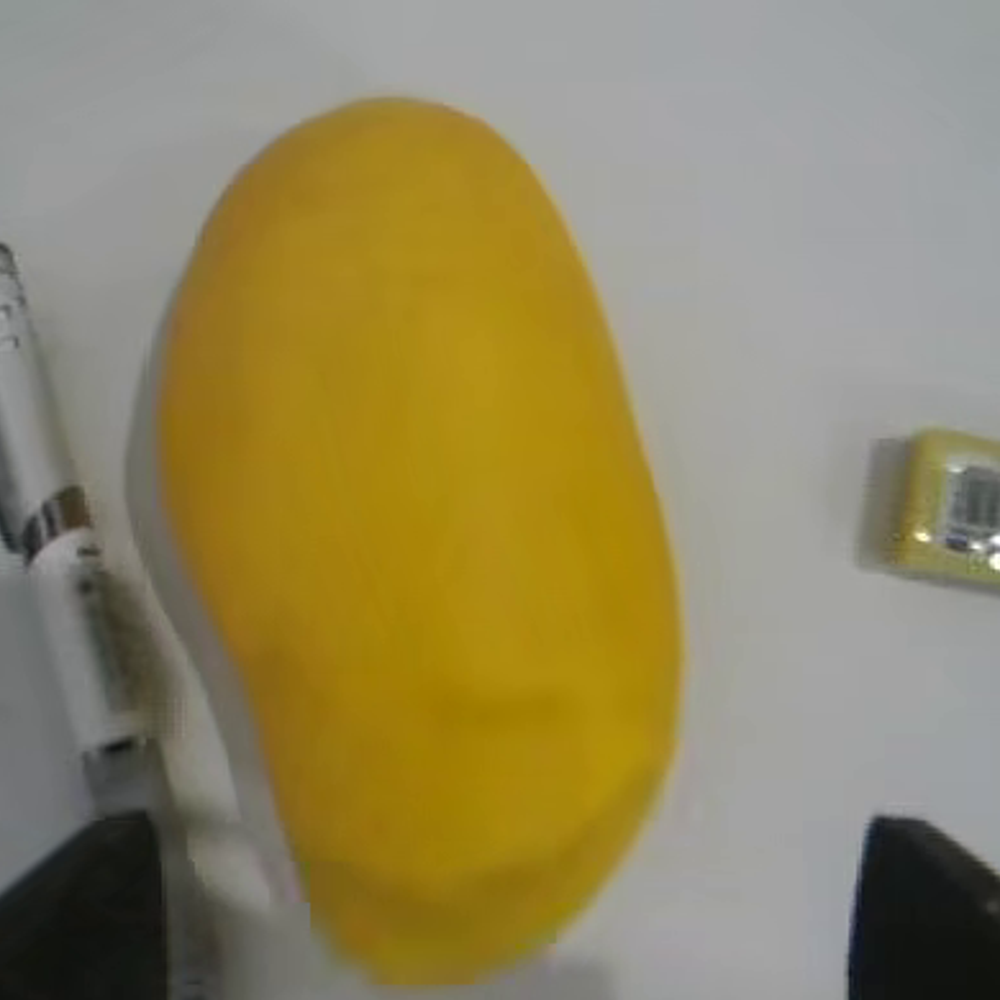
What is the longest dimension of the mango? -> 4.6 inches
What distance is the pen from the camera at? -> 7.5 inches
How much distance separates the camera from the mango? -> 6.0 inches
